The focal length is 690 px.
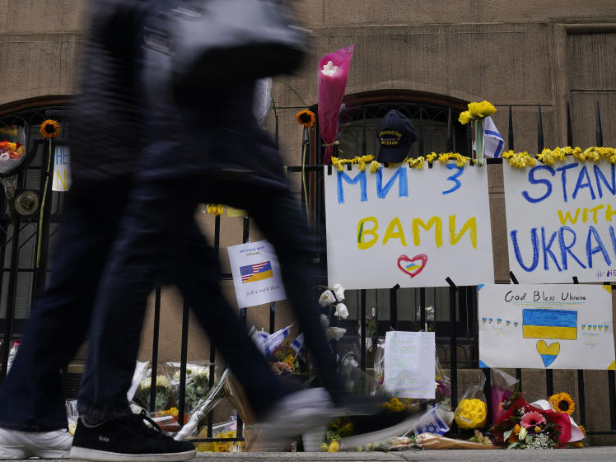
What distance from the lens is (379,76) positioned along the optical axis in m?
7.01

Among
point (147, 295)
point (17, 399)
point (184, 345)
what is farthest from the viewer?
point (184, 345)

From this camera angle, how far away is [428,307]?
6136 millimetres

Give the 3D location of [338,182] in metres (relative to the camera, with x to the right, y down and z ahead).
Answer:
(0.19, -0.29, 4.18)

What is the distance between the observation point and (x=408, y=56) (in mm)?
7054

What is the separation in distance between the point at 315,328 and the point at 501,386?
2.68m

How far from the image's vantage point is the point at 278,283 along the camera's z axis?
4.12m

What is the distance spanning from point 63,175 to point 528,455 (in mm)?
3167

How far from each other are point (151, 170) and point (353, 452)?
2346 millimetres

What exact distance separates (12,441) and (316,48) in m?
5.45

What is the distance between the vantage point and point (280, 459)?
2.71 metres

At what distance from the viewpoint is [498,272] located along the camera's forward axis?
6360 mm

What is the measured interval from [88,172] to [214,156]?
53cm

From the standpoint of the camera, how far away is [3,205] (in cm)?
638

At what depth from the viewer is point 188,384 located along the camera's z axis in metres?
4.78

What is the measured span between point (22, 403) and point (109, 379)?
2.05ft

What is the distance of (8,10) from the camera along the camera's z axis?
726 cm

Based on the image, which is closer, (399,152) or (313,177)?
(399,152)

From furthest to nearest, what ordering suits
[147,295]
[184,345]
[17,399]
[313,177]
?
[313,177] → [184,345] → [17,399] → [147,295]

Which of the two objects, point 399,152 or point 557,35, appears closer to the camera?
point 399,152

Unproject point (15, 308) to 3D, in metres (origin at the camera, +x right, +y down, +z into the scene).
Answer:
(-2.95, 0.78, 6.91)

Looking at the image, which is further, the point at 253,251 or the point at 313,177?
the point at 313,177

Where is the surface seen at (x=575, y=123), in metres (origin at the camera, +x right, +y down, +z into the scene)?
(2.62, -1.06, 6.83)
